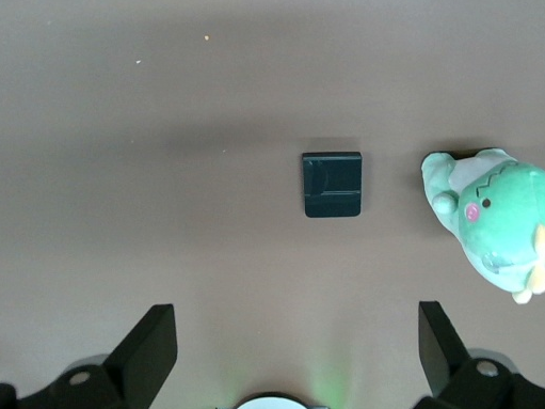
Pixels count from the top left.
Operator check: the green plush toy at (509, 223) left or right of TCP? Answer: right
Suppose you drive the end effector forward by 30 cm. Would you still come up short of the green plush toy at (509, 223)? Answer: nope
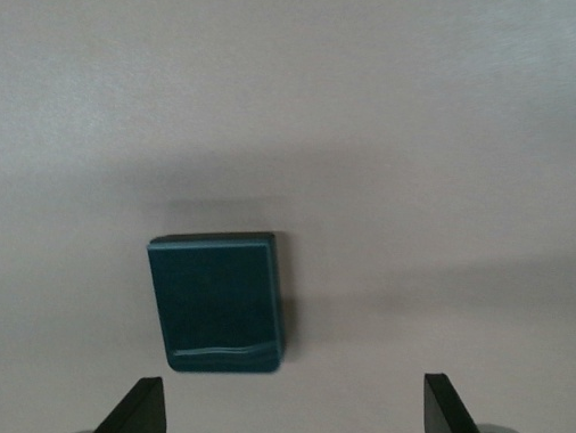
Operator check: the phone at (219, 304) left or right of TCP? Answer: left
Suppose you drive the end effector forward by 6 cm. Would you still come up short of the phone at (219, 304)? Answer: yep
